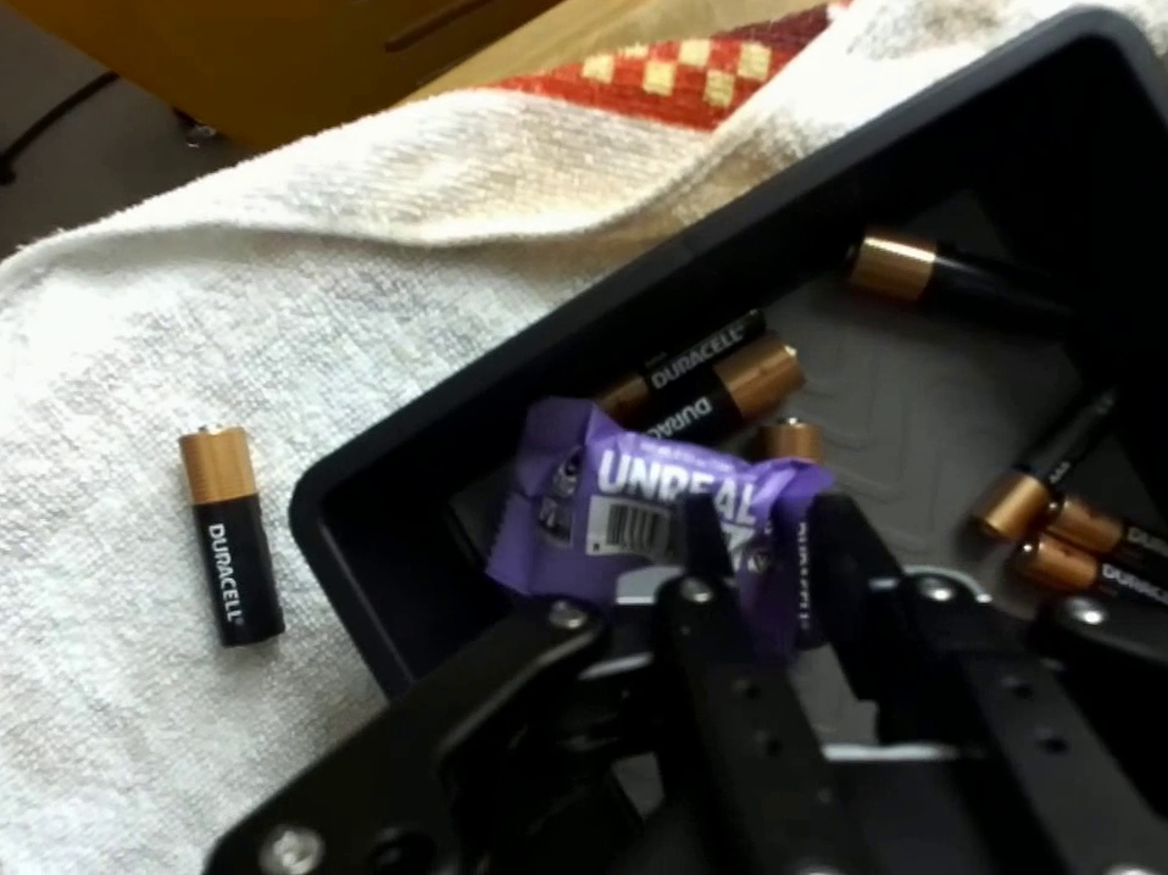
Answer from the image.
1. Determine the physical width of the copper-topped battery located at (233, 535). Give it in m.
Probably around 0.013 m.
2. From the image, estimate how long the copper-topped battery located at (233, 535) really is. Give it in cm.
About 4.7 cm, I think.
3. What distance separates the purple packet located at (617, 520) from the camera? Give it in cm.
It's about 16.6 cm away.
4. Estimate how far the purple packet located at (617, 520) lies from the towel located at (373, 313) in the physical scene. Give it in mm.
Around 80 mm, point to point.
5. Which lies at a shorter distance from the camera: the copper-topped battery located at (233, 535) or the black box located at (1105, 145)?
The black box.
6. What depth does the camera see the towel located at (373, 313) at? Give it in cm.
I'd say 20.3 cm.
